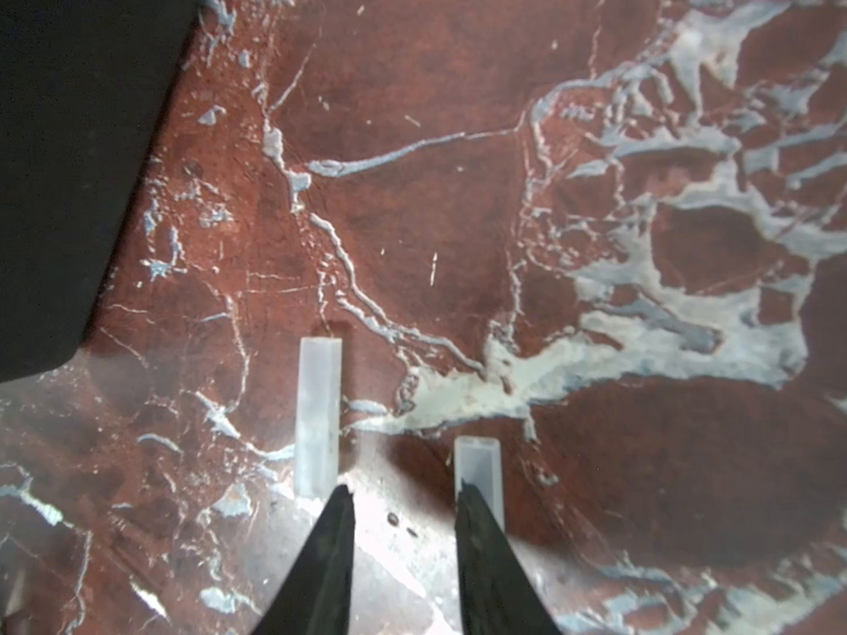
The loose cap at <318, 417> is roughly 1.2 centimetres across.
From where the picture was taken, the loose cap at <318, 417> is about 10.8 centimetres away.
